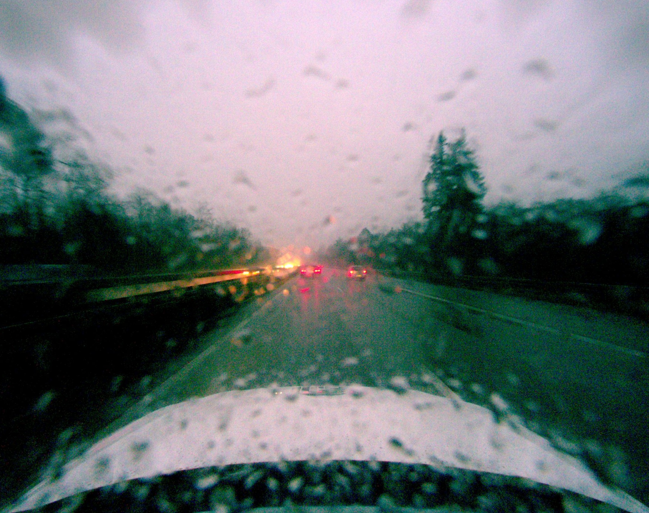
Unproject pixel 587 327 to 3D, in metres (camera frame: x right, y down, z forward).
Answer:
(5.94, 1.59, 7.58)

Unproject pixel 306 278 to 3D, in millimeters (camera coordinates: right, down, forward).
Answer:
(-1640, 1878, 27471)

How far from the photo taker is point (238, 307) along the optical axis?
38.5ft

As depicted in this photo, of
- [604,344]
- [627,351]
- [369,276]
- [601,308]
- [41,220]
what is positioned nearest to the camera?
[627,351]

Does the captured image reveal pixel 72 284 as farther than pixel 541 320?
No

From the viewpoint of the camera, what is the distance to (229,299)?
1122cm

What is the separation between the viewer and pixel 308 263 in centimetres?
2755

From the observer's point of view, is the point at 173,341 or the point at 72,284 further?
the point at 173,341

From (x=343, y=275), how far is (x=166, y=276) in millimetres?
22166

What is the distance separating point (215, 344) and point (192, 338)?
104 centimetres

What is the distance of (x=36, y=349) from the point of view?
540 cm

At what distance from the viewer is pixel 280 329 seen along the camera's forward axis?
25.4ft

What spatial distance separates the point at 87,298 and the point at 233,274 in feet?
34.8

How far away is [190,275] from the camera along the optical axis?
10155mm

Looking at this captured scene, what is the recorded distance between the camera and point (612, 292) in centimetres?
1081

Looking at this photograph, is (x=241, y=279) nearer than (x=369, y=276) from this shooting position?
Yes

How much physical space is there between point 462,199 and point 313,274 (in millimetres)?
48235

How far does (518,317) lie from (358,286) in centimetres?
2085

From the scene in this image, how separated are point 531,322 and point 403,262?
25628 millimetres

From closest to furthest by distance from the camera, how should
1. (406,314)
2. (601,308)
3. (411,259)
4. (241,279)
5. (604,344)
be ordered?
(604,344) → (406,314) → (601,308) → (241,279) → (411,259)

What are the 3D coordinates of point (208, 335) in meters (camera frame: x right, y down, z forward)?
(-2.63, 1.75, 7.15)

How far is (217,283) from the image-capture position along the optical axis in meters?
13.9

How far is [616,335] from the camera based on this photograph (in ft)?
22.6
